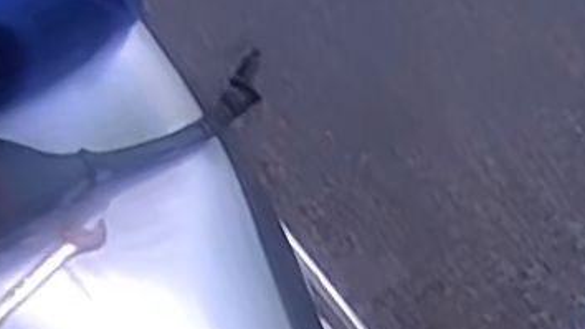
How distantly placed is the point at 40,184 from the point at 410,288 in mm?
842

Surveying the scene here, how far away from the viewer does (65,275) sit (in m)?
0.688

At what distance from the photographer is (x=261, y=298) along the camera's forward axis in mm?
887

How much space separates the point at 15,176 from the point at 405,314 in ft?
2.687

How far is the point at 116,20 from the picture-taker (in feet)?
2.646

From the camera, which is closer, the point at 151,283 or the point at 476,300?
the point at 151,283

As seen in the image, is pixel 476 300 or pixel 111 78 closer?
pixel 111 78

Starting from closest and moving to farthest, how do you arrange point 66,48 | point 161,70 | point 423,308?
1. point 66,48
2. point 161,70
3. point 423,308

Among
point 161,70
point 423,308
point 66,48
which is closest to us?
point 66,48

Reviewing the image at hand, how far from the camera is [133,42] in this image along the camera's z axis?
2.702 ft

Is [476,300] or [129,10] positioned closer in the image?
[129,10]

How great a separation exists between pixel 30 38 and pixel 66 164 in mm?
93

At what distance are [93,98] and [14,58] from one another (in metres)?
0.084

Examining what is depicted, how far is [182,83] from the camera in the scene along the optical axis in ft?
2.934

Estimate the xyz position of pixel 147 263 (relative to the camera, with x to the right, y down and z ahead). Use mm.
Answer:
(-111, 76, 809)

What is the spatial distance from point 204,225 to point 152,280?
5.9cm

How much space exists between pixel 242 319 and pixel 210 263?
0.237ft

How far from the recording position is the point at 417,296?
1528 millimetres

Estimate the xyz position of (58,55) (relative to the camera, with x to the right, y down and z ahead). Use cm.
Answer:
(-17.1, -8.0, 77.2)

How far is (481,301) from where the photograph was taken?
159.2 cm

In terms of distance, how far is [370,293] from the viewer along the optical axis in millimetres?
1499

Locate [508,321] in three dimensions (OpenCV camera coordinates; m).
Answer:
(0.328, 0.239, 1.622)

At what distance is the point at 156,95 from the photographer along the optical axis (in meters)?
0.877
